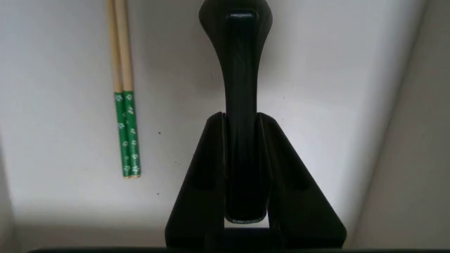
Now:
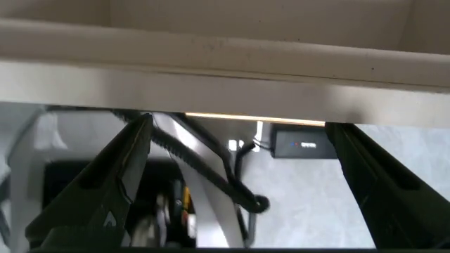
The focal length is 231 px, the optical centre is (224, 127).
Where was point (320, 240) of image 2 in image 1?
out of view
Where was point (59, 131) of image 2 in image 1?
out of view
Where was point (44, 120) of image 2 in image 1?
out of view
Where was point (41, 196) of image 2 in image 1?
out of view
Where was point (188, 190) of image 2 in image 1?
out of view
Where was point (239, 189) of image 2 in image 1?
out of view
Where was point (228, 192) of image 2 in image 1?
out of view
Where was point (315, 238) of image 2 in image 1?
out of view
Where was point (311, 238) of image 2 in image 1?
out of view
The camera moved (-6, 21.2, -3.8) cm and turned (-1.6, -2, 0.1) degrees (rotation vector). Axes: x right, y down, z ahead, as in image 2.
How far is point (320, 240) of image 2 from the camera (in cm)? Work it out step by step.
Same point in image 1: out of view, so can't triangulate
Estimated depth ≈ 94.6 cm
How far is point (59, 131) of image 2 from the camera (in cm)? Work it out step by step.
Same point in image 1: out of view, so can't triangulate
Estimated depth ≈ 45.2 cm
